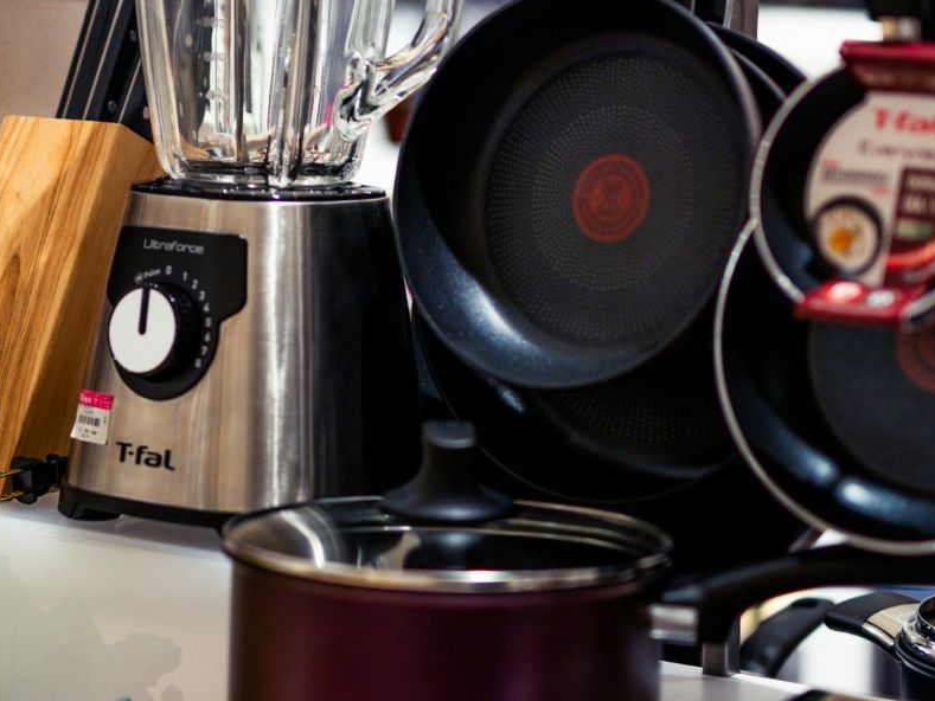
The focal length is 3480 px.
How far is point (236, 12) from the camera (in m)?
1.883
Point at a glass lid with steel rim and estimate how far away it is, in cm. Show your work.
Pixel: (447, 535)
Edges: (224, 526), (671, 540)
Span in the image = sqrt((671 - 224)^2 + (540 - 526)^2) = 447 px
Physical span ≈ 20.3 cm
Distance from the camera = focal length * physical span / span in the image = 3480 * 20.3 / 447 = 158.0 cm
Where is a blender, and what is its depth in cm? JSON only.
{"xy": [266, 150], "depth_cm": 187.7}
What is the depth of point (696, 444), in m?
1.710
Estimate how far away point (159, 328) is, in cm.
172.1
